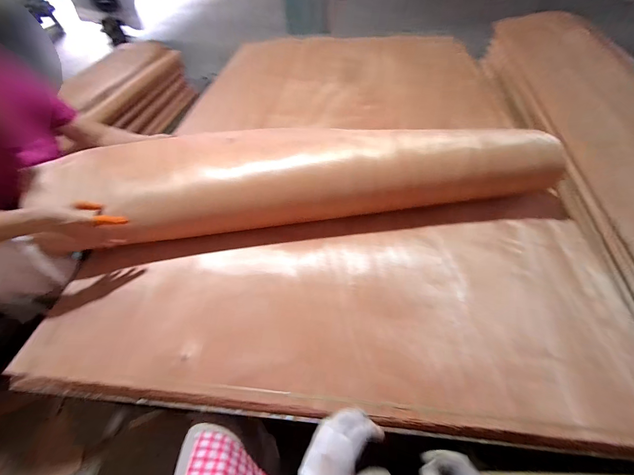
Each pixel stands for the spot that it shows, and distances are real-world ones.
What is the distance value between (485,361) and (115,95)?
2.124m

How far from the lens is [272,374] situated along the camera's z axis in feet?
1.812

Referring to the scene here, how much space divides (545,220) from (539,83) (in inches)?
36.73

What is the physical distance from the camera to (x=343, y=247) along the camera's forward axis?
699 mm

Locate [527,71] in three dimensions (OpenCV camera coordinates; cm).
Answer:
(100.8, -79.6, 130.5)

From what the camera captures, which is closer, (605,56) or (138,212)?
(138,212)

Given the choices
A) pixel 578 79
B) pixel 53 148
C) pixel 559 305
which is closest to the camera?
pixel 559 305

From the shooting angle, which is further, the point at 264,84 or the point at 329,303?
the point at 264,84

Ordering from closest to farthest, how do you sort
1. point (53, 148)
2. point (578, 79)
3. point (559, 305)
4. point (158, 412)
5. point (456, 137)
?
1. point (559, 305)
2. point (456, 137)
3. point (53, 148)
4. point (158, 412)
5. point (578, 79)

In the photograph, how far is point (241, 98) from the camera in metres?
1.164

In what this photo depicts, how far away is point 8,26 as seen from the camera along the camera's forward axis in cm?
78.7

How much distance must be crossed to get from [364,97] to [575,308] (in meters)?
1.012

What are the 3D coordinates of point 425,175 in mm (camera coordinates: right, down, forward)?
(262, -151, 660)

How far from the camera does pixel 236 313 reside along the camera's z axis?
1.994 feet

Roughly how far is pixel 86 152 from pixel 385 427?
3.030 ft

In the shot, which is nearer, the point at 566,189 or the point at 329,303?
the point at 329,303

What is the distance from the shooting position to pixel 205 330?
0.596 metres

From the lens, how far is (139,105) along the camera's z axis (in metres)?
1.727

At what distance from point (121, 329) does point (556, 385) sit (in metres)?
0.891

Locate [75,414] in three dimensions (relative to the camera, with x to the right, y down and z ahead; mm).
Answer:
(-987, 723, 1117)

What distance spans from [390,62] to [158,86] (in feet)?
5.079

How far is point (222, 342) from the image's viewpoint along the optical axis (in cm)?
58.1

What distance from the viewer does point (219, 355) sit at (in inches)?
22.45
